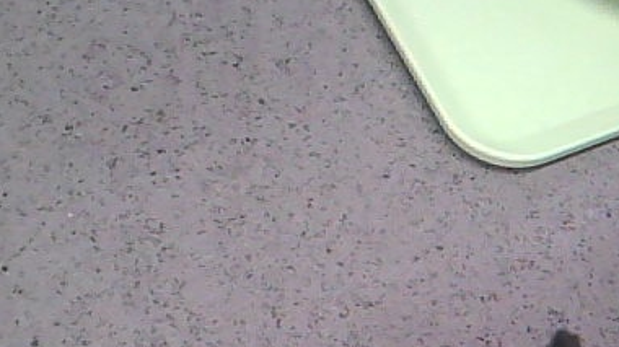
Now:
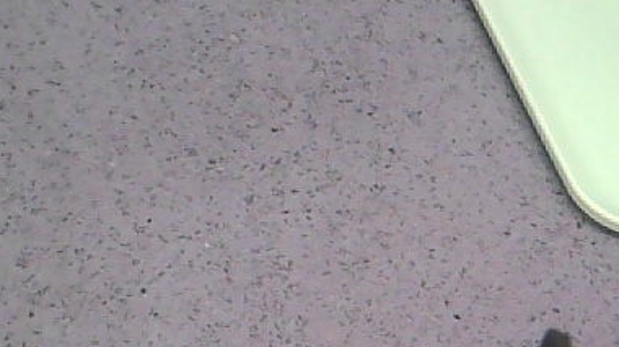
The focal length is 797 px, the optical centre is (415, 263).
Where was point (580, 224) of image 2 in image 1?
[459, 160]
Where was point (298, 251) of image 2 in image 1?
[169, 213]
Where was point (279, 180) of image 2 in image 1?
[143, 140]
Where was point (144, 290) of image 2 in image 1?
[5, 268]
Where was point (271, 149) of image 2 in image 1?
[132, 109]
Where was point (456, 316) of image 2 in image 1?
[339, 263]
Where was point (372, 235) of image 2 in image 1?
[246, 189]
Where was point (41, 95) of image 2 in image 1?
out of view
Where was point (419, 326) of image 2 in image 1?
[302, 277]
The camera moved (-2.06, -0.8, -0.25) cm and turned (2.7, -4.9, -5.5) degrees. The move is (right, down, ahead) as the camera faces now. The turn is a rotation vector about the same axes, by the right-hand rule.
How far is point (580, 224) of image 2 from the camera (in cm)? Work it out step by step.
In image 1: (459, 160)
Lens distortion: small
Corrected for the turn = (459, 160) rotated by (-2.7, 4.9, 5.5) degrees = (535, 205)
Disparity in x = 535 - 580 = -45 px
Pixels from centre = 535 - 415 = 120 px
Depth = (focal length * move right - pixels from centre * move ahead) / disparity = (797 * (-2.06) - 120 * (-0.25)) / (-45) = (-1641.82 - (-30)) / (-45) = -1611.82 / (-45) = 35.8 cm
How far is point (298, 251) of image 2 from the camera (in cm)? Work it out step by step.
In image 1: (169, 213)
Lens distortion: small
Corrected for the turn = (169, 213) rotated by (-2.7, 4.9, 5.5) degrees = (246, 232)
Disparity in x = 246 - 298 = -52 px
Pixels from centre = 246 - 415 = -169 px
Depth = (focal length * move right - pixels from centre * move ahead) / disparity = (797 * (-2.06) - (-169) * (-0.25)) / (-52) = (-1641.82 - 42.25) / (-52) = -1684.07 / (-52) = 32.4 cm
